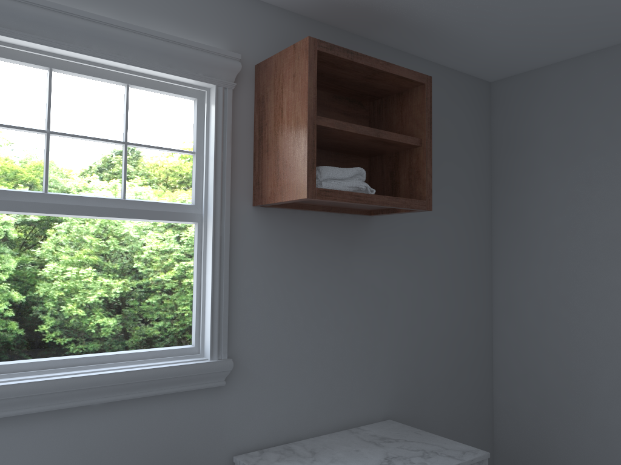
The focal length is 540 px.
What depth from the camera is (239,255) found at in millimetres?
2070

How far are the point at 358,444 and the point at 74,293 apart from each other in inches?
482

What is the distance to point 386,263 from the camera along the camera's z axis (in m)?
2.55

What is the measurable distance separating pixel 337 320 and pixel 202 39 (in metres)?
1.27

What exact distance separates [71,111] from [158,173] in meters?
2.66

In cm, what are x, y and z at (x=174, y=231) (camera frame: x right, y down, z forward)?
(-356, -2, 1411)

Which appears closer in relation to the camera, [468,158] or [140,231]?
[468,158]

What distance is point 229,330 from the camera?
2.03 metres

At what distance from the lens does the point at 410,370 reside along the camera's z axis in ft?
8.59

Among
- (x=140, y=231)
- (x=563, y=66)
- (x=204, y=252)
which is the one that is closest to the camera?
(x=204, y=252)

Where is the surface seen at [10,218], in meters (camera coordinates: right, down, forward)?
(-7.06, -0.34, 12.66)

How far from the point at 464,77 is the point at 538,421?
1877mm

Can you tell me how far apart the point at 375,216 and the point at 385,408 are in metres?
0.90

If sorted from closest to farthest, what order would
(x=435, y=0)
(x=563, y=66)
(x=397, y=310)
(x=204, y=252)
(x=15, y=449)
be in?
(x=15, y=449) → (x=204, y=252) → (x=435, y=0) → (x=397, y=310) → (x=563, y=66)

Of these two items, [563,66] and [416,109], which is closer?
[416,109]

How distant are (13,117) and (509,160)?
13.5 metres

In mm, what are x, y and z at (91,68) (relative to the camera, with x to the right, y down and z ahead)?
(-744, -558, 1830)

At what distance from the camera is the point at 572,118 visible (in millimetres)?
2727

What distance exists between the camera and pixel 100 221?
44.3 ft

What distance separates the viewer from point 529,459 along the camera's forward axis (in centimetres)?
283

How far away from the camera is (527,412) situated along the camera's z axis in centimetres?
285

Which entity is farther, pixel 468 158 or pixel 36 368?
pixel 468 158

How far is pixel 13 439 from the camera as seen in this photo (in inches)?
62.5
